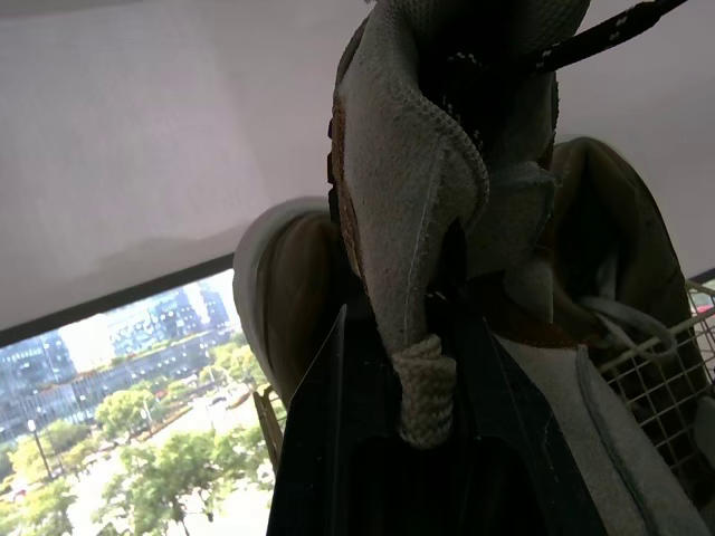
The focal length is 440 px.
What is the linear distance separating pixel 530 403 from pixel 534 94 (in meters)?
0.059

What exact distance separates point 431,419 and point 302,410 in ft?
0.059

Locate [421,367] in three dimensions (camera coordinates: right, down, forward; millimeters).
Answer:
(8, 14, 61)

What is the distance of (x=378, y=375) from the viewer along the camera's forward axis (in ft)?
0.208

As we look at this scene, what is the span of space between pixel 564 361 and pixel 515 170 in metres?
0.041

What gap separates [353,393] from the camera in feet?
0.200

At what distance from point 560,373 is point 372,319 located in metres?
0.043

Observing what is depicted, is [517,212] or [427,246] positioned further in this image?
[517,212]

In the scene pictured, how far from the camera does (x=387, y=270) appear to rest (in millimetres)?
65

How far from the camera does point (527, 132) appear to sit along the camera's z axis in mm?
90

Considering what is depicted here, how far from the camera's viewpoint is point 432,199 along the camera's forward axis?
61 millimetres

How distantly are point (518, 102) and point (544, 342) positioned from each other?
5.2 centimetres

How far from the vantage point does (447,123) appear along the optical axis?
61 mm

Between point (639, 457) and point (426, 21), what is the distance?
87 millimetres

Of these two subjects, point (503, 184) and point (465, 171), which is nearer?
point (465, 171)

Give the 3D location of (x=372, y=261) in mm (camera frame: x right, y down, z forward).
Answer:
(2, -1, 67)

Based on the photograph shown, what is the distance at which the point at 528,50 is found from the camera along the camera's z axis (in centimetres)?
8.0

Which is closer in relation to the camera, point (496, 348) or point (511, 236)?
point (496, 348)

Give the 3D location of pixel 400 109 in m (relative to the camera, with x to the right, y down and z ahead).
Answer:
(0.006, -0.023, 0.064)

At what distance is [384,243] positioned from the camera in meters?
0.065

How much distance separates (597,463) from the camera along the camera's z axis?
0.249ft
